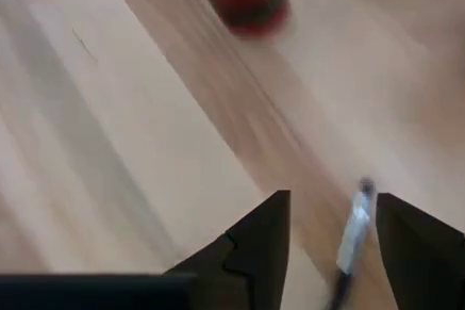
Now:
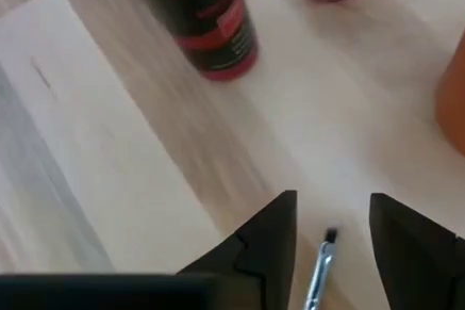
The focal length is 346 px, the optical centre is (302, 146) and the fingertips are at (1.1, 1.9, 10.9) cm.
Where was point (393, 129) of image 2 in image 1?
[429, 85]
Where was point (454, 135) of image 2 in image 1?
out of view
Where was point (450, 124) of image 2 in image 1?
out of view
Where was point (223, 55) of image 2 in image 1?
[255, 8]
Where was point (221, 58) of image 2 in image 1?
[253, 11]
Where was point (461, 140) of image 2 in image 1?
out of view
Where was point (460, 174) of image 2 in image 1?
out of view
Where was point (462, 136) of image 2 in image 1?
out of view
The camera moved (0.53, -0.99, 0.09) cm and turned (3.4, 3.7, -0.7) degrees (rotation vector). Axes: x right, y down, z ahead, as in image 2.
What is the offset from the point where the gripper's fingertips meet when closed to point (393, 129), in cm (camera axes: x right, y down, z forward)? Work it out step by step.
Same point in image 1: (429, 85)
Lens distortion: small
Without the rotation = (429, 85) rotated by (-3.4, -3.7, 0.7) degrees = (404, 108)
Disparity in y = 108 - 129 = -21 px
Pixels from centre = 108 - 146 = -38 px
Depth = (focal length * move down - pixels from centre * move ahead) / disparity = (346 * (-0.99) - (-38) * 0.09) / (-21) = (-342.54 - (-3.42)) / (-21) = -339.12 / (-21) = 16.1 cm
Right of the camera = (x - centre x) * depth / focal length = (393 - 302) * 16.1 / 346 = 4.2 cm
Down from the camera = (y - centre y) * depth / focal length = (129 - 146) * 16.1 / 346 = -0.8 cm
From the fingertips = (right, down, depth) - fingertips = (4.2, -0.8, 16.1) - (1.1, 1.9, 10.9) = (3.1, -2.7, 5.2) cm
Is that point where the fingertips would close? no
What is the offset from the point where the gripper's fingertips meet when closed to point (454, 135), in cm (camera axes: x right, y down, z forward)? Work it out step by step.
Same point in image 1: out of view, so can't triangulate
Depth: about 14.0 cm
Right of the camera = (x - centre x) * depth / focal length = (454 - 302) * 14.0 / 346 = 6.2 cm
Down from the camera = (y - centre y) * depth / focal length = (135 - 146) * 14.0 / 346 = -0.4 cm
From the fingertips = (right, down, depth) - fingertips = (6.2, -0.4, 14.0) - (1.1, 1.9, 10.9) = (5.1, -2.3, 3.1) cm
Is that point where the fingertips would close? no
